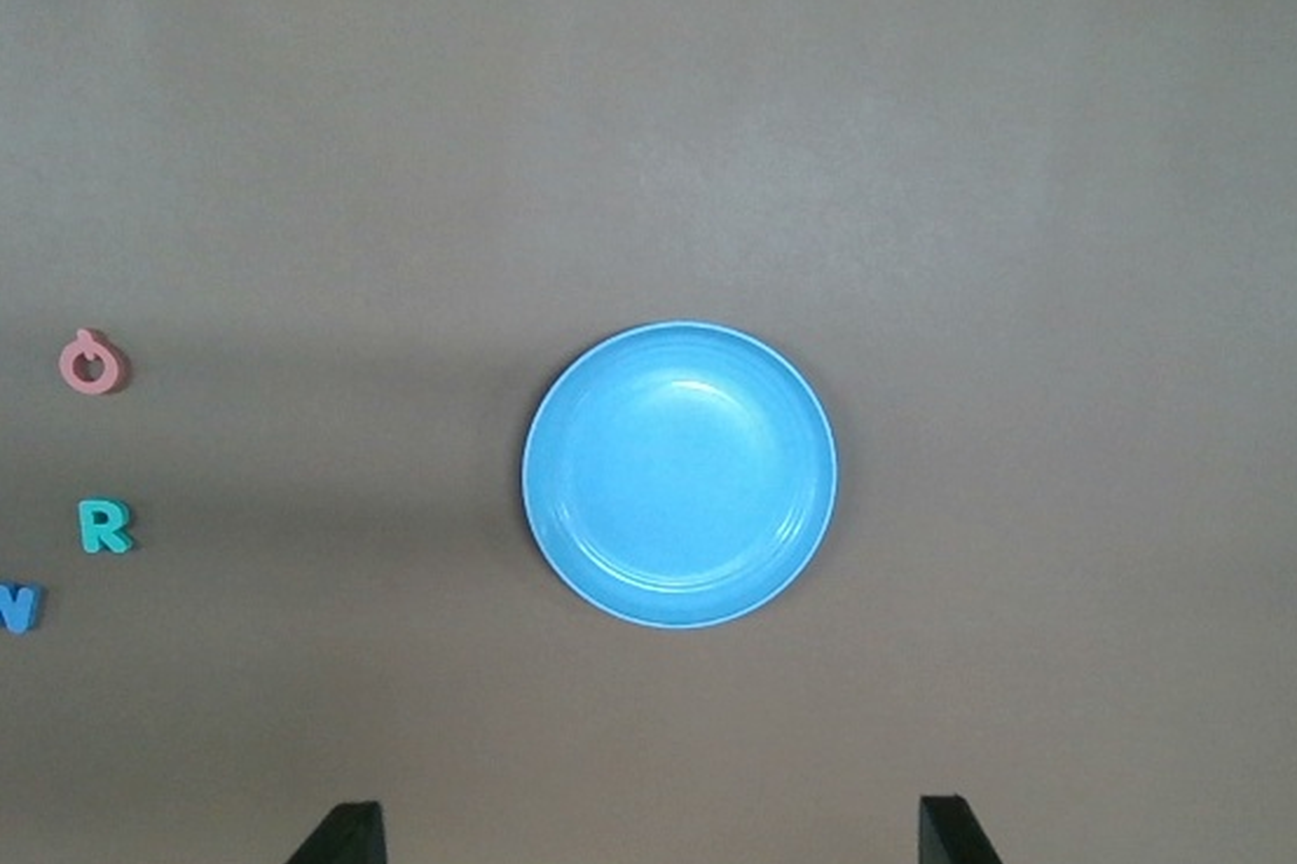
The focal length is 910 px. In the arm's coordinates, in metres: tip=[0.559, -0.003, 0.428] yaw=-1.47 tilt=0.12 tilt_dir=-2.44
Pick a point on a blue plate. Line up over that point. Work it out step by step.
Blue plate: at (682, 476)
Spot straight below the gripper: (645, 432)
Offset right in the picture ≈ 0.022 m
Offset up in the picture ≈ -0.029 m
Picture right, in the arm's axes = (cos(yaw), sin(yaw)) = (cos(-1.47), sin(-1.47)) = (0.101, -0.995)
Picture up, in the arm's axes = (-sin(yaw), cos(yaw)) = (0.995, 0.101)
Move = offset right × picture right + offset up × picture up = 0.022 × (0.101, -0.995) + (-0.029) × (0.995, 0.101) = (-0.027, -0.025) m
Goal = tip + move = (0.559, -0.003) + (-0.027, -0.025) = (0.532, -0.028) m
Distance to move = √((-0.027)² + (-0.025)²) = 0.037 m
Lined up to begin with (within 0.02 m)? 0.037 ≥ 0.02, so no
